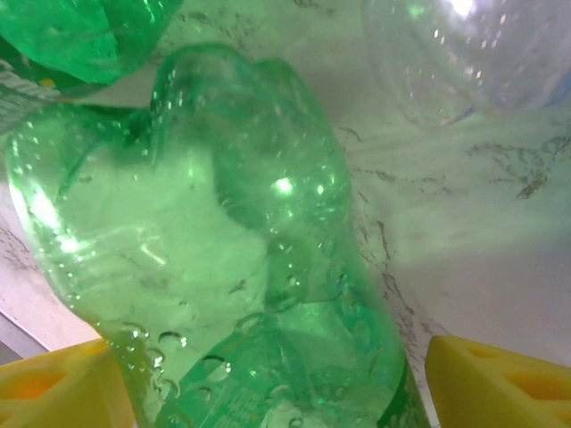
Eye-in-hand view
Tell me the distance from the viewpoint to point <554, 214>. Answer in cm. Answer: 10.7 centimetres
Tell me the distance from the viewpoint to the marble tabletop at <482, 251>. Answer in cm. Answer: 11.0 centimetres
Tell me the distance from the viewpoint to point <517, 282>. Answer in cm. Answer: 11.2 centimetres
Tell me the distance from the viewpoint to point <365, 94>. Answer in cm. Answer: 10.0 centimetres
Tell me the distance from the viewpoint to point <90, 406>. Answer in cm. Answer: 6.7 centimetres
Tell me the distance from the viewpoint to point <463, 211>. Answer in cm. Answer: 10.7 centimetres
